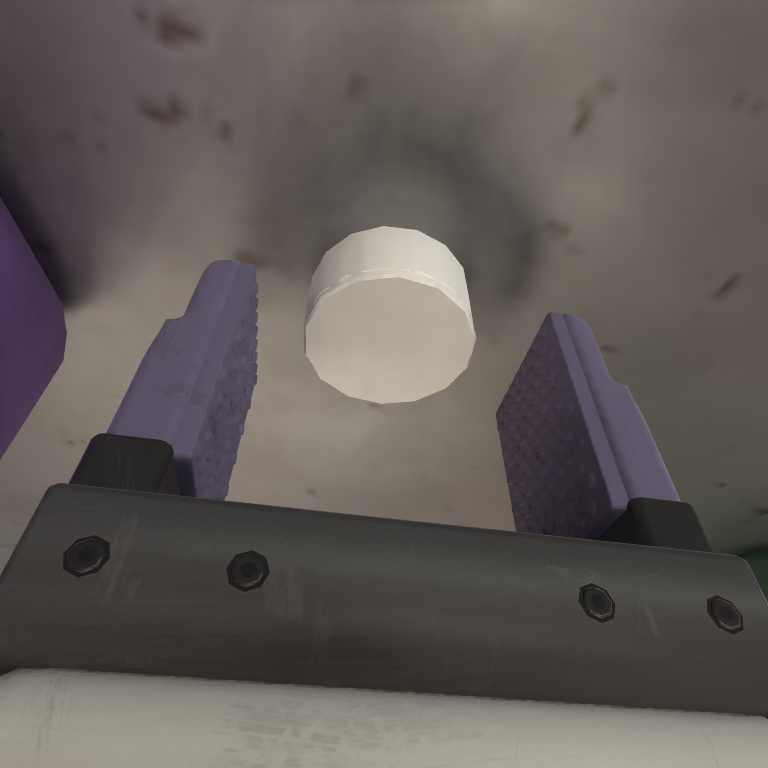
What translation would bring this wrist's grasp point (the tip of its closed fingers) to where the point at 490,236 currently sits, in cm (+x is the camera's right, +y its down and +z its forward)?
(2.5, -2.9, 0.2)

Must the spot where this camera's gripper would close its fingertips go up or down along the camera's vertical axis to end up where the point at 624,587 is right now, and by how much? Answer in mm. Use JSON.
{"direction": "down", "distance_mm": 35}

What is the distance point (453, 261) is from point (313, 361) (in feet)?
0.14

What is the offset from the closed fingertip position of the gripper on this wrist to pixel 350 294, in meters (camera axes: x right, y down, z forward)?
(-0.010, -0.012, -0.011)

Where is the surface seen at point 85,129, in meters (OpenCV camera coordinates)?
(-0.066, -0.056, 0.115)

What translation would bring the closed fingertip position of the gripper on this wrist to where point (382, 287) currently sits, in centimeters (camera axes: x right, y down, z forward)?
(-0.2, -1.3, -1.3)

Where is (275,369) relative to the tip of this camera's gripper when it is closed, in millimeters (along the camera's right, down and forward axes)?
(-37, 4, 37)

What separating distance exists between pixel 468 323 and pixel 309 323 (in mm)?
38

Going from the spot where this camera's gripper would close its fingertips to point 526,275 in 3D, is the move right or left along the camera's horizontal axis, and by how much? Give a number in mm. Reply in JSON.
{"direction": "right", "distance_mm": 37}

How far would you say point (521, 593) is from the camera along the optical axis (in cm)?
6.4

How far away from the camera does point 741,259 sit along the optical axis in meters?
0.14

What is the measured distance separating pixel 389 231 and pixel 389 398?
0.04 meters

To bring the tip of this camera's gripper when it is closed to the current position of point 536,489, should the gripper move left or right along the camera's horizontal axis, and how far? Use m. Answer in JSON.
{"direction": "right", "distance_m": 0.032}

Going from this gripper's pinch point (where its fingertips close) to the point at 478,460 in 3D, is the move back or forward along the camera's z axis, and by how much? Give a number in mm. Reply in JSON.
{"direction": "forward", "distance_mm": 72}

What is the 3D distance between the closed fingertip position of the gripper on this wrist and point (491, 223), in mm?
40

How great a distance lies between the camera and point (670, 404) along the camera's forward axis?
0.18m

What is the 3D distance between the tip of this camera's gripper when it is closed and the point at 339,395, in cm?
5.1

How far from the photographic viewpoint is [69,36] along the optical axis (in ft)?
0.34

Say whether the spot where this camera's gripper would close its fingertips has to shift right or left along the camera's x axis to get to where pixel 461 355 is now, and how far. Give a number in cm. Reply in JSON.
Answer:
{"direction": "right", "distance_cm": 1.8}

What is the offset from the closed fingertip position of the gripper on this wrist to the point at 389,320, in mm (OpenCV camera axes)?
(-1, -6, -6)
